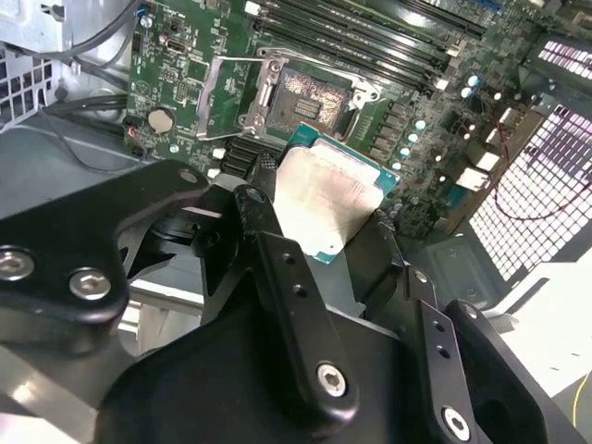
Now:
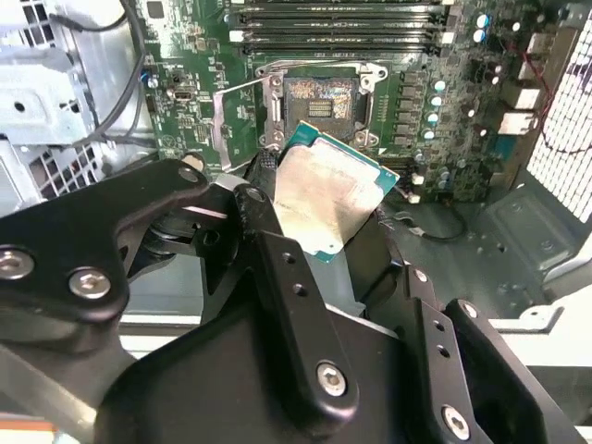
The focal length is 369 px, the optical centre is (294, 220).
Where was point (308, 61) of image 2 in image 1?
[311, 59]
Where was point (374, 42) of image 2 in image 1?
[377, 64]
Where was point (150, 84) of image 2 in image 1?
[143, 22]
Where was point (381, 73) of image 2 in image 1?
[373, 95]
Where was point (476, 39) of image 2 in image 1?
[463, 94]
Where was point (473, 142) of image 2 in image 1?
[430, 185]
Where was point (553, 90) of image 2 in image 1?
[511, 161]
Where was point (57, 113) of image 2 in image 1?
[34, 13]
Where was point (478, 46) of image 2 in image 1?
[462, 101]
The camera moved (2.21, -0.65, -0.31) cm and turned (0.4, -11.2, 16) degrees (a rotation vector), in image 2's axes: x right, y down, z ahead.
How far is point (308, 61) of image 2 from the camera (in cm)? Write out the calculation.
Same point in image 1: (311, 59)
Lens distortion: small
Without the rotation = (311, 59) rotated by (-0.4, 11.2, -16) degrees = (338, 51)
Disparity in x = 338 - 308 = 30 px
Pixels from centre = 338 - 294 = 44 px
Depth = (focal length * move right - pixels from centre * move ahead) / disparity = (369 * 2.21 - 44 * (-0.31)) / 30 = (815.49 - (-13.64)) / 30 = 829.13 / 30 = 27.6 cm
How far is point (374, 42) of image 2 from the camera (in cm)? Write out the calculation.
Same point in image 1: (377, 64)
Lens distortion: small
Without the rotation = (377, 64) rotated by (-0.4, 11.2, -16) degrees = (406, 31)
Disparity in x = 406 - 374 = 32 px
Pixels from centre = 406 - 294 = 112 px
Depth = (focal length * move right - pixels from centre * move ahead) / disparity = (369 * 2.21 - 112 * (-0.31)) / 32 = (815.49 - (-34.72)) / 32 = 850.21 / 32 = 26.6 cm
